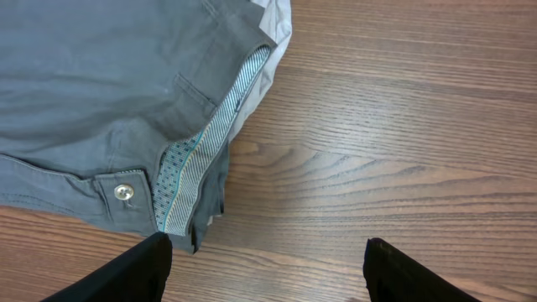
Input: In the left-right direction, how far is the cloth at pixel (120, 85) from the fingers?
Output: Left 12.9 cm.
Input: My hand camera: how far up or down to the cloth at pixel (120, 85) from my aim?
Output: Up 2.0 cm.
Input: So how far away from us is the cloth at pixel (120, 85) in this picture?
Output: Approximately 23.5 cm.
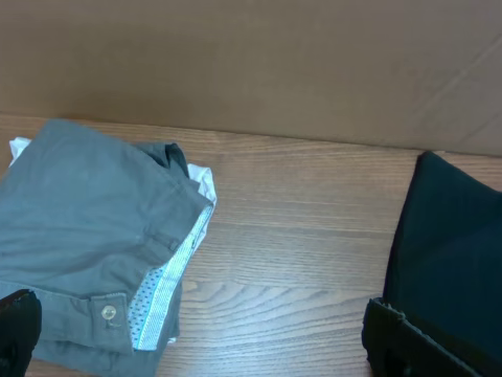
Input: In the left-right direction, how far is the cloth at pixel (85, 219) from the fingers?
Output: Left 14.2 cm.
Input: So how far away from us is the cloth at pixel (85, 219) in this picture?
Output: Approximately 40.6 cm.
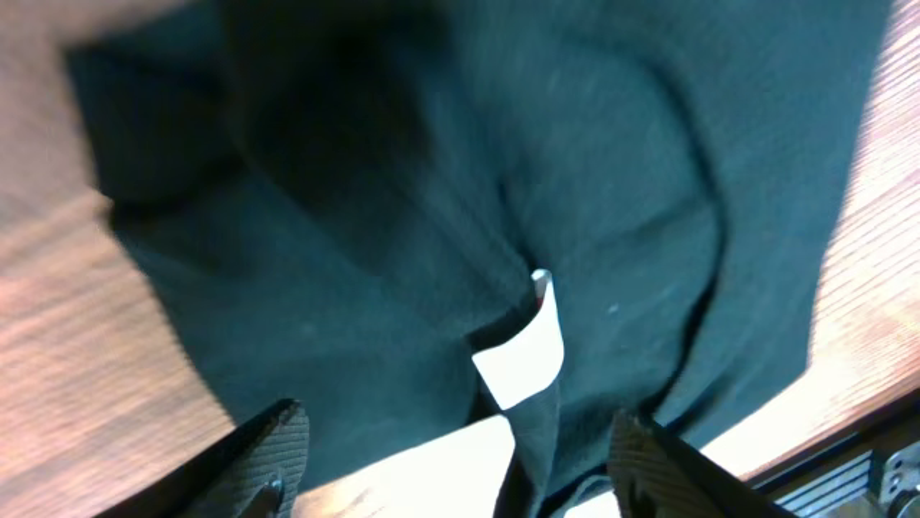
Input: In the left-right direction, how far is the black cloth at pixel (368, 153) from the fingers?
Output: Left 2.9 cm.
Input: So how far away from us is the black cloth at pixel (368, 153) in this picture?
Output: Approximately 14.8 cm.
